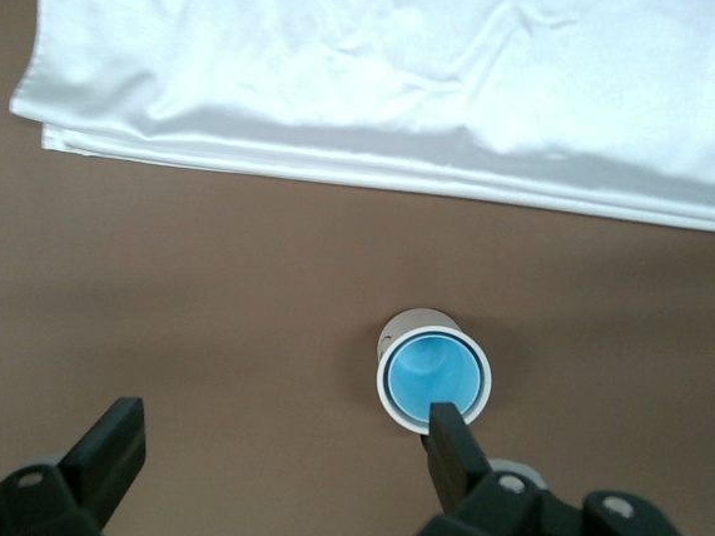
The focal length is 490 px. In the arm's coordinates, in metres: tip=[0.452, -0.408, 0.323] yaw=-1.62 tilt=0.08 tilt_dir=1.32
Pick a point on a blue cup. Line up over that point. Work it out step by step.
Blue cup: pixel (435, 373)
Going straight down, the gripper lands at: (333, 279)
Offset right in the image ≈ 0.096 m
Offset up in the image ≈ -0.088 m
Image right, in the arm's axes = (cos(yaw), sin(yaw)) = (cos(-1.62), sin(-1.62)) = (-0.049, -0.999)
Image up, in the arm's axes = (-sin(yaw), cos(yaw)) = (0.999, -0.049)
Move = offset right × image right + offset up × image up = 0.096 × (-0.049, -0.999) + (-0.088) × (0.999, -0.049) = (-0.093, -0.092) m
New position = tip + move = (0.452, -0.408) + (-0.093, -0.092) = (0.359, -0.500) m
Length of the move = √((-0.093)² + (-0.092)²) = 0.131 m
Lined up before the move (within 0.02 m)? 0.131 ≥ 0.02, so no
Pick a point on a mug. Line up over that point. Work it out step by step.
Mug: pixel (398, 337)
Going straight down, the gripper lands at: (333, 279)
Offset right in the image ≈ 0.058 m
Offset up in the image ≈ -0.037 m
Image right, in the arm's axes = (cos(yaw), sin(yaw)) = (cos(-1.62), sin(-1.62)) = (-0.049, -0.999)
Image up, in the arm's axes = (-sin(yaw), cos(yaw)) = (0.999, -0.049)
Move = offset right × image right + offset up × image up = 0.058 × (-0.049, -0.999) + (-0.037) × (0.999, -0.049) = (-0.040, -0.056) m
New position = tip + move = (0.452, -0.408) + (-0.040, -0.056) = (0.412, -0.464) m
Length of the move = √((-0.040)² + (-0.056)²) = 0.069 m
Lined up before the move (within 0.02 m)? 0.069 ≥ 0.02, so no
